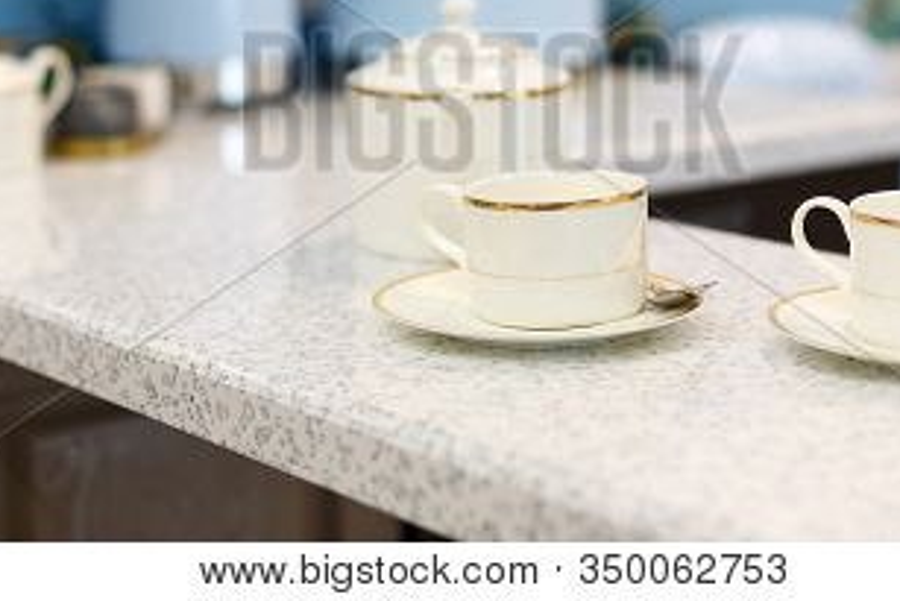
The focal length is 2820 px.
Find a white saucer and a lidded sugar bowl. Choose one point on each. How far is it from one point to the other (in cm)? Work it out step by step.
White saucer: at (836, 338), depth ≈ 127.9 cm
Lidded sugar bowl: at (444, 121), depth ≈ 150.9 cm
Gap in the image plane ≈ 20.8 cm
Depth gap = 150.9 - 127.9 = 23.0 cm
Total distance = √(gap in the image plane² + depth gap²) = √(20.8² + 23.0²) = 31.0 cm
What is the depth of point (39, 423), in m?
1.63
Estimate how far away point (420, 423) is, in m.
1.21
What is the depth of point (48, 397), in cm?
163.2
